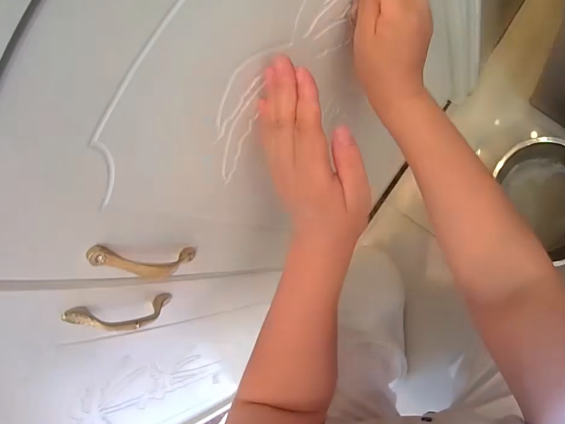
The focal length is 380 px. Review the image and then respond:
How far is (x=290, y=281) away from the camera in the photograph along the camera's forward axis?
0.33 m

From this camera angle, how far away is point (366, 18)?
0.881 feet

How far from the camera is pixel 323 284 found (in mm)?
325

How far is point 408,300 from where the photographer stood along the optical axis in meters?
0.80

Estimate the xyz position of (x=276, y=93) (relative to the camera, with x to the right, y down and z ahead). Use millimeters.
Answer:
(-5, -84, 259)

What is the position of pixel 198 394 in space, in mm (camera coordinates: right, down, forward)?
(-169, 347, 646)

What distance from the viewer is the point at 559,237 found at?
62.8 centimetres

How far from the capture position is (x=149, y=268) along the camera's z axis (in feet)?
0.94

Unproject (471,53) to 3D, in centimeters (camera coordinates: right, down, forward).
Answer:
(34.0, -29.2, 57.9)

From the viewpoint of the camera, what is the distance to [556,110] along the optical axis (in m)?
0.65

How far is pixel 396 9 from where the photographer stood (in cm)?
25.3

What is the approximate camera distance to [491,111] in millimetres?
731
